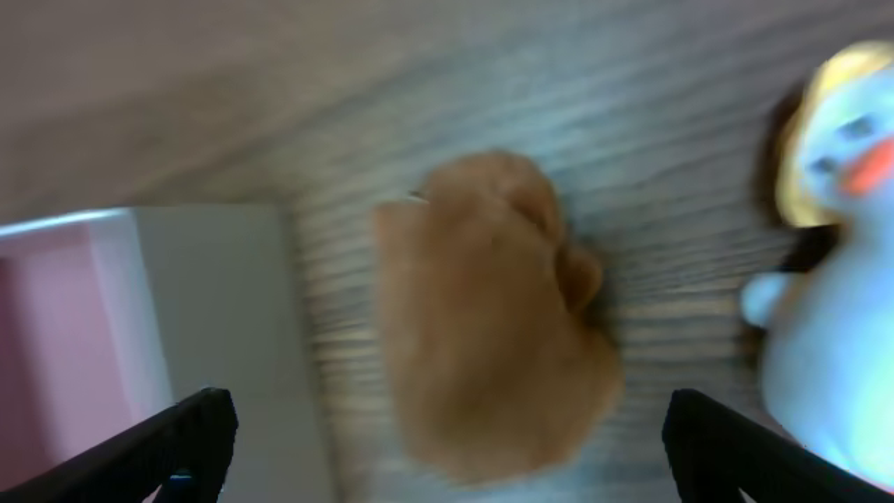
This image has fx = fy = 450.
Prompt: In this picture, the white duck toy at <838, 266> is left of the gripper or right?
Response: right

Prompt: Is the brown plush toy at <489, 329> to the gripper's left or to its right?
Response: right

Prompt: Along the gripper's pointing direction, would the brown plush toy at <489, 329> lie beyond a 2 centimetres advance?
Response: Yes.

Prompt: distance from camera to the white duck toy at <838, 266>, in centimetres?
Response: 13.1

